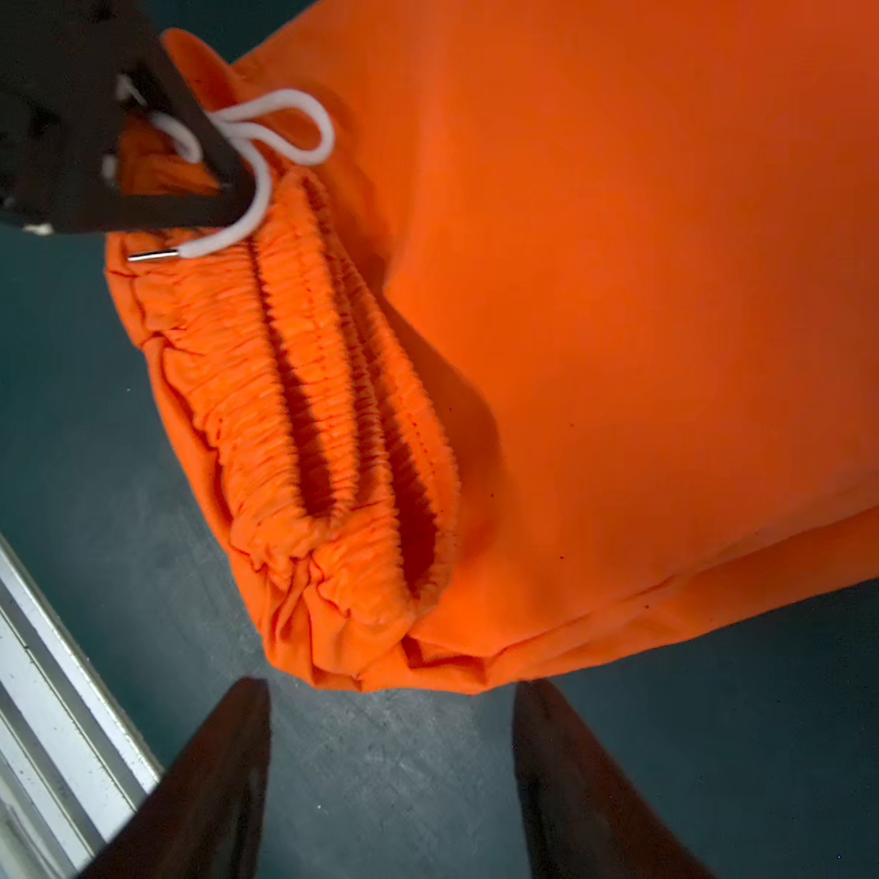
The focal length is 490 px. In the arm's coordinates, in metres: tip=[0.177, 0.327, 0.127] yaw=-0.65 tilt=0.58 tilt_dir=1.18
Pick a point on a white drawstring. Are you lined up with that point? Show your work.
White drawstring: pixel (242, 132)
Going straight down, the gripper lands at: (407, 618)
Error right in the image ≈ -0.056 m
Error up in the image ≈ 0.157 m
Image right, in the arm's axes = (cos(yaw), sin(yaw)) = (cos(-0.65), sin(-0.65)) = (0.796, -0.605)
Image up, in the arm's axes = (-sin(yaw), cos(yaw)) = (0.605, 0.796)
Move = error right * image right + error up * image up = -0.056 * (0.796, -0.605) + 0.157 * (0.605, 0.796) = (0.050, 0.159) m
Target = tip + move = (0.177, 0.327) + (0.050, 0.159) = (0.227, 0.486) m
Length of the move = sqrt(0.050^2 + 0.159^2) = 0.167 m
Lined up (within 0.02 m)? 0.167 >= 0.02, so no
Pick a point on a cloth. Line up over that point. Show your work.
Cloth: pixel (628, 361)
Going straight down, the gripper lands at: (407, 618)
Error right in the image ≈ 0.080 m
Error up in the image ≈ 0.085 m
Image right, in the arm's axes = (cos(yaw), sin(yaw)) = (cos(-0.65), sin(-0.65)) = (0.796, -0.605)
Image up, in the arm's axes = (-sin(yaw), cos(yaw)) = (0.605, 0.796)
Move = error right * image right + error up * image up = 0.080 * (0.796, -0.605) + 0.085 * (0.605, 0.796) = (0.115, 0.019) m
Target = tip + move = (0.177, 0.327) + (0.115, 0.019) = (0.292, 0.346) m
Length of the move = sqrt(0.115^2 + 0.019^2) = 0.117 m
Already lined up (within 0.02 m)? 0.117 >= 0.02, so no
